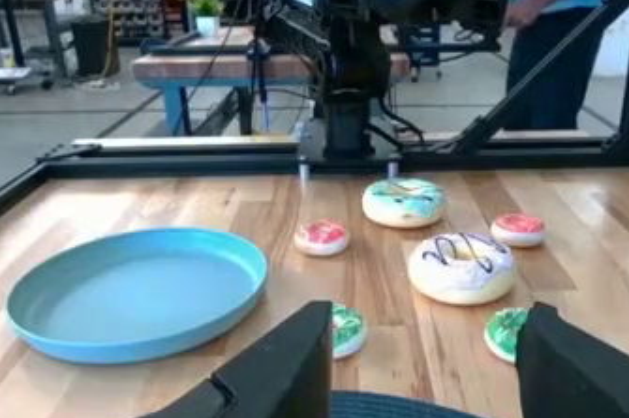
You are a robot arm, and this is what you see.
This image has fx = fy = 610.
In the real world, how wide is the white donut near 460,265? Reply in plain English. I'd say 3.2 in.
How far into the scene is the white donut near 460,265, counting from the camera? Reply in plain English. 18.2 in from the camera.
